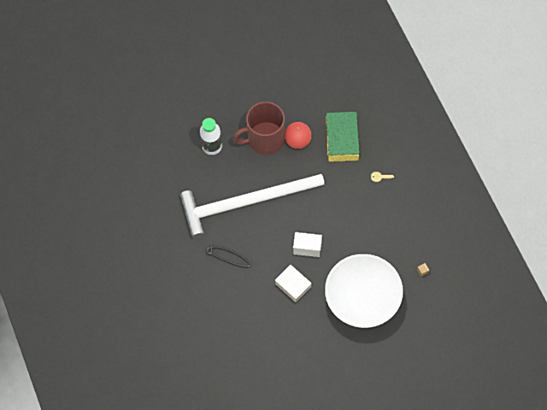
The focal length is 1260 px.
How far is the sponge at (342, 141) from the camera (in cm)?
307.1
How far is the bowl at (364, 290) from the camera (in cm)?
280.2
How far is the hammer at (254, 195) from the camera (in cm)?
294.0
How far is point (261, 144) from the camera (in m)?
2.928
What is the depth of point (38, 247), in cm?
289.5
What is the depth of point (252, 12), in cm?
313.3
